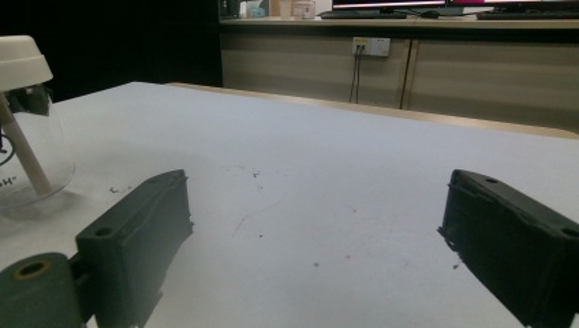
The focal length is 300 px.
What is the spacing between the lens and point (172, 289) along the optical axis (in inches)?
6.91

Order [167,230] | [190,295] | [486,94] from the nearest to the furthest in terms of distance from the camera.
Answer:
[167,230], [190,295], [486,94]

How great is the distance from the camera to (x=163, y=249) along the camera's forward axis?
8.2 centimetres

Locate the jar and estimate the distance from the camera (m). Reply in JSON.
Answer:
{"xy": [23, 137], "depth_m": 0.203}

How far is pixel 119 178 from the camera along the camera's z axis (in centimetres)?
29.0

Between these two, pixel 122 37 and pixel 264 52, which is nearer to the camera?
pixel 122 37

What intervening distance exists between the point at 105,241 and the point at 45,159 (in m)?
0.212

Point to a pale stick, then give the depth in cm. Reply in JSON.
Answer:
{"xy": [23, 155], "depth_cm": 20.7}

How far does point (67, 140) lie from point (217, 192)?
9.85 inches

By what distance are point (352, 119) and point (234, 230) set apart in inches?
10.69

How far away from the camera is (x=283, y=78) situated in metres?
1.657

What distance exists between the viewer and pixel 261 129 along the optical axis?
0.401 metres

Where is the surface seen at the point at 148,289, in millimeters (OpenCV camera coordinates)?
(-35, 31, 73)

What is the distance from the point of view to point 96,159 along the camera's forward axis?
1.078ft

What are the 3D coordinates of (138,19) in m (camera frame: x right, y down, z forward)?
(-0.507, -0.484, 0.993)

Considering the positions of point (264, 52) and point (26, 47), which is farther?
point (264, 52)

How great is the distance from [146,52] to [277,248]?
107.2cm

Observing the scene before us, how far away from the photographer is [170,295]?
0.172 metres

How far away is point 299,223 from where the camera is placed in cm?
22.8
